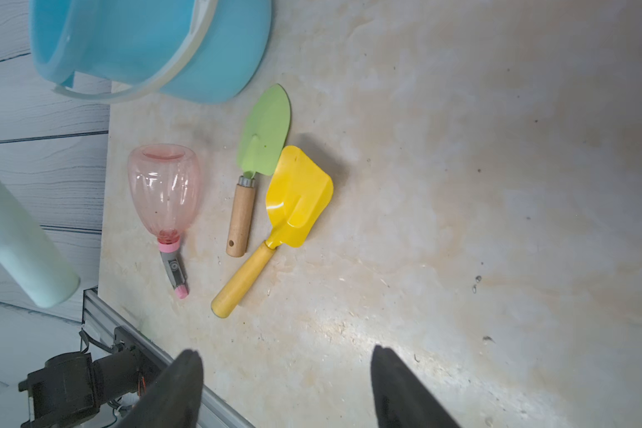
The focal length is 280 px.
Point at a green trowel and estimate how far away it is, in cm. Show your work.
Position in the image: (265, 135)
Edge pixels: (227, 252), (280, 85)
Size in the image = sqrt((280 - 227)**2 + (252 - 85)**2) = 175 px
Actual size ~ 18.3 cm
Depth = focal length * actual size / size in the image = 280 * 18.3 / 175 = 29.3 cm
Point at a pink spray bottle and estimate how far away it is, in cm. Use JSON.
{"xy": [164, 188], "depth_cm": 33.3}
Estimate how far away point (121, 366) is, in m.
0.432
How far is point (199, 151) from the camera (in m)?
0.393
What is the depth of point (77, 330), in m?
0.644
